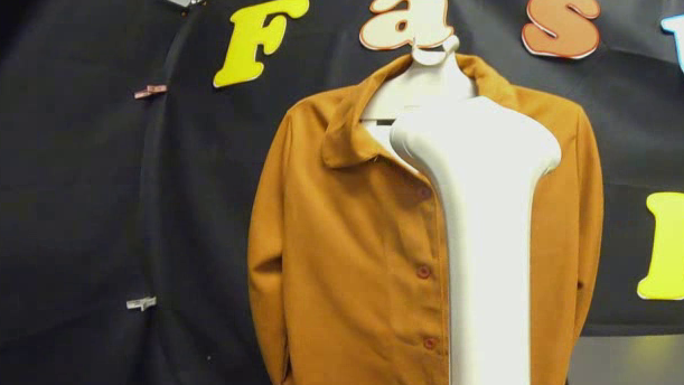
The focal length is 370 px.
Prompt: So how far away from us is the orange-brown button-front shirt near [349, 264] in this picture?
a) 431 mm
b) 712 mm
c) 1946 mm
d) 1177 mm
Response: a) 431 mm

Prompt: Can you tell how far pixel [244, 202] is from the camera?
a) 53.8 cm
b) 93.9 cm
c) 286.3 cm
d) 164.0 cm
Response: b) 93.9 cm

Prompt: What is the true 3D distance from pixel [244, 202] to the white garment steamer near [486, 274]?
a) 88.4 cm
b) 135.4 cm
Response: a) 88.4 cm

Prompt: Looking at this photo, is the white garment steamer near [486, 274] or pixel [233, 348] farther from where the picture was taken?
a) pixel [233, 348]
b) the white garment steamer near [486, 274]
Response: a) pixel [233, 348]

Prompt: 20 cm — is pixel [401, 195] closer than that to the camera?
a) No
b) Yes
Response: a) No

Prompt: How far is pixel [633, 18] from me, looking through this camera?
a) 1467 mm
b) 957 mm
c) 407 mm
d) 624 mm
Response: d) 624 mm

